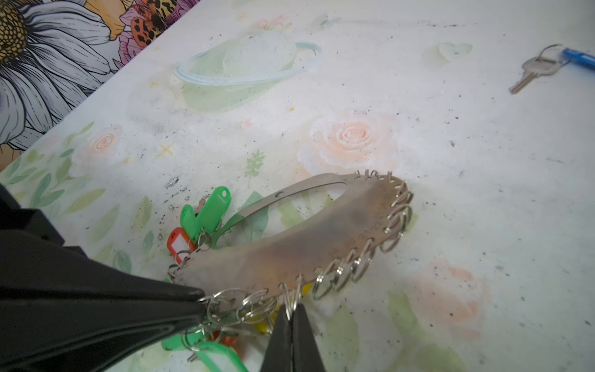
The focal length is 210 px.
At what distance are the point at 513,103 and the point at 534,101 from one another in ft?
0.05

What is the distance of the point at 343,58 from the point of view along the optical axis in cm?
28.5

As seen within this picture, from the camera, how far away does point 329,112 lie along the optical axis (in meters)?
0.24

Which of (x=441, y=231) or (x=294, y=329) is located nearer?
(x=294, y=329)

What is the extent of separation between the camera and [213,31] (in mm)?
432

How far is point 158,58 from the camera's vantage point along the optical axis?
0.43 m

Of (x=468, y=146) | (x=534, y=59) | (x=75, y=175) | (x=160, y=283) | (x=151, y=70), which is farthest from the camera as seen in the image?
(x=151, y=70)

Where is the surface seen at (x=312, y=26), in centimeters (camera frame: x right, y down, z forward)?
(3.5, -26.3, 34.5)

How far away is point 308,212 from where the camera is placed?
0.631 ft

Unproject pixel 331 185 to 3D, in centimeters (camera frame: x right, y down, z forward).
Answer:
(3.8, -1.0, 20.0)

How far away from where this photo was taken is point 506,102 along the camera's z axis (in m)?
0.20

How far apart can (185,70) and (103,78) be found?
259 millimetres

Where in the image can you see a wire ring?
(298, 291)

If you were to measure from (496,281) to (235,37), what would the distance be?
48.4 cm

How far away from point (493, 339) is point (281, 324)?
0.464 ft

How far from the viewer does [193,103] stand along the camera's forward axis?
323 millimetres

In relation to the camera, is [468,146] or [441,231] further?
[468,146]

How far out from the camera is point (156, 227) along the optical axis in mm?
228
